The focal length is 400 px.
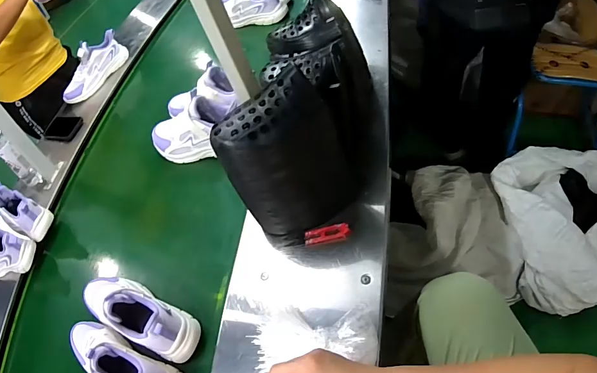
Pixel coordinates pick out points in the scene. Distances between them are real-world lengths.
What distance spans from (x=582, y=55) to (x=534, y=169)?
0.418 meters

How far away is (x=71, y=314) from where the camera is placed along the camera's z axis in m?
0.681

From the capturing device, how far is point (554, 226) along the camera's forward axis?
3.096 ft

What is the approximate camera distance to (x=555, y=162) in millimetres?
1061

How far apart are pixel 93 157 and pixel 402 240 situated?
924 millimetres

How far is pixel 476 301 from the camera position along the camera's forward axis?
20.04 inches

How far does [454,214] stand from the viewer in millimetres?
1096

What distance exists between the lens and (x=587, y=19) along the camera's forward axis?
1143mm

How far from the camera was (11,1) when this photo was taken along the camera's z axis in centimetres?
72.0

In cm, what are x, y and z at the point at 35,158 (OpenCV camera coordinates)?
(-67.7, -6.6, 84.6)

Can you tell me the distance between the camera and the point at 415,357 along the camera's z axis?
0.569m

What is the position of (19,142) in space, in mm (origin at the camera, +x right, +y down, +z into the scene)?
(-708, -105, 810)

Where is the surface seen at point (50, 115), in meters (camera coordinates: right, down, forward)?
(-0.788, -0.218, 1.056)

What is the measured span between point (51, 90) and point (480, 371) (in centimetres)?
127.9

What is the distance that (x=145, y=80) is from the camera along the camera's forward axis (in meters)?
1.151

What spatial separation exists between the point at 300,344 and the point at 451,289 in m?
0.234
